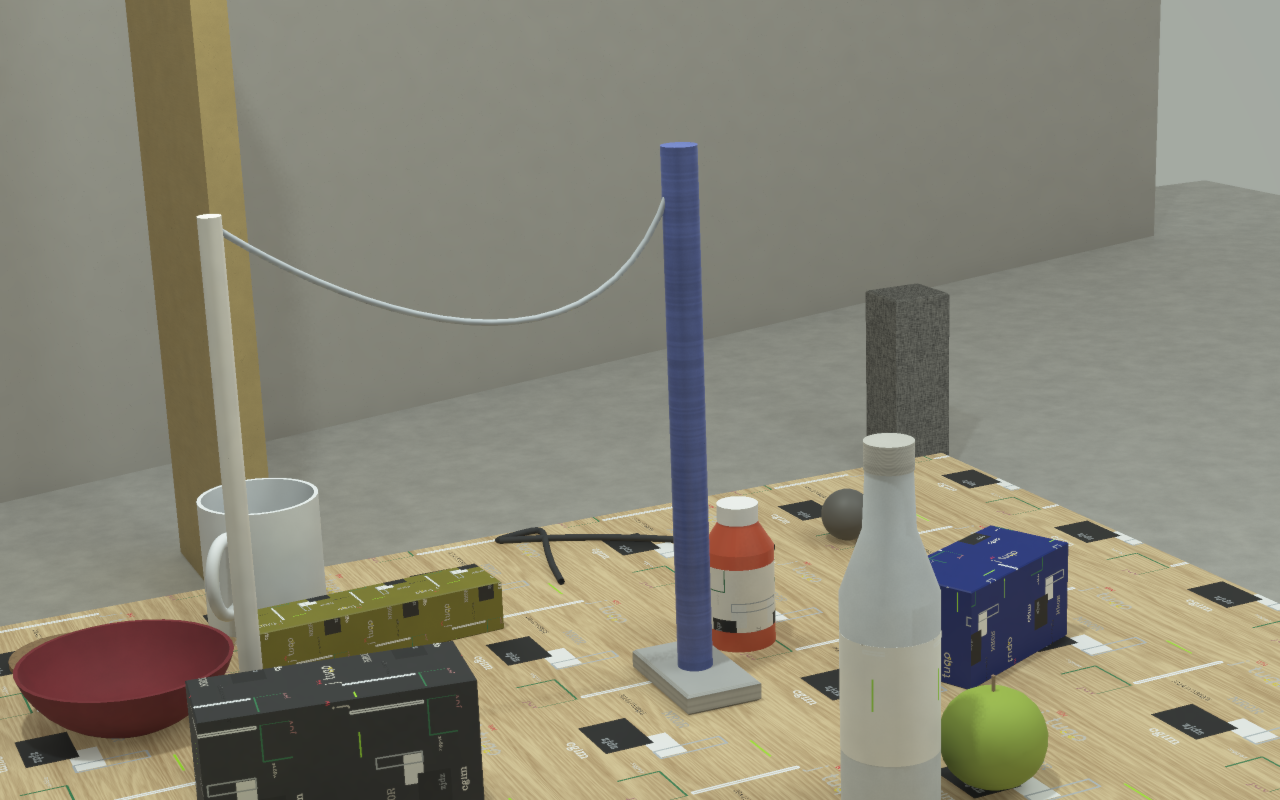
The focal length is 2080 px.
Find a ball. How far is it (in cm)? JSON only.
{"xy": [843, 514], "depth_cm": 170.4}
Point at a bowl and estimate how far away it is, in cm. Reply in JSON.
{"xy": [121, 675], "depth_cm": 147.2}
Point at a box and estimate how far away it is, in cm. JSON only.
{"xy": [998, 601], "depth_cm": 143.1}
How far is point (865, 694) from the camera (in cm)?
121.5
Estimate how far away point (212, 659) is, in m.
1.456
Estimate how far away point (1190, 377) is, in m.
4.859
